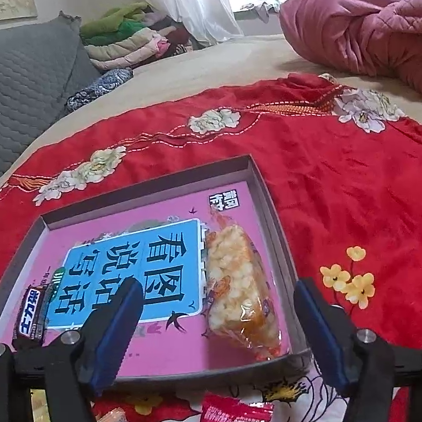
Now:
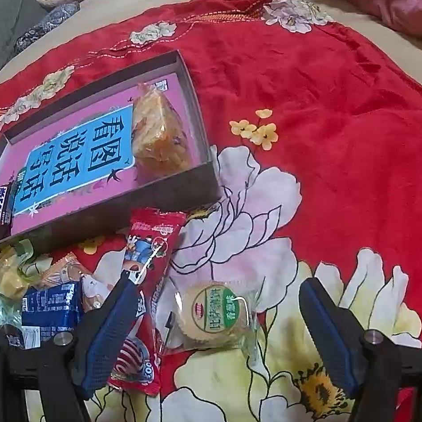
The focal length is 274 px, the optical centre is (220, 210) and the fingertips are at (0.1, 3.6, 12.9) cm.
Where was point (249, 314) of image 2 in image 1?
out of view
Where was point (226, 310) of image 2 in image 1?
out of view
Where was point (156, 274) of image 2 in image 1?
out of view
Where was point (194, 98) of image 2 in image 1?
[280, 235]
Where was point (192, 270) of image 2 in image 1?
out of view
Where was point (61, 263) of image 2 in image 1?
[107, 421]
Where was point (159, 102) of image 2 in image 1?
[244, 252]
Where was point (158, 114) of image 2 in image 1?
[246, 273]
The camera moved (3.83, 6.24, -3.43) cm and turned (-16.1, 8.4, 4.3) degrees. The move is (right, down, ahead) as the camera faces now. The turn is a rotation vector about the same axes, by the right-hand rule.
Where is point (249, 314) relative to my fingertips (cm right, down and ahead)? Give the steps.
Same point in image 1: out of view, so can't triangulate
Depth ~ 13.4 cm
Right of the camera ~ 1.5 cm
Down from the camera ~ 5.4 cm
From the fingertips = (right, down, depth) - fingertips = (1.5, 5.4, 13.4) - (0.1, 3.6, 12.9) = (1.4, 1.8, 0.5) cm
Between the fingers? maybe
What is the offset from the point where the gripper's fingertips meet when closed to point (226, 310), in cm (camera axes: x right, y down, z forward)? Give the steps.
Same point in image 1: out of view, so can't triangulate
Depth ~ 13.2 cm
Right of the camera ~ 0.3 cm
Down from the camera ~ 5.1 cm
From the fingertips = (right, down, depth) - fingertips = (0.3, 5.1, 13.2) - (0.1, 3.6, 12.9) = (0.2, 1.5, 0.3) cm
Between the fingers? maybe
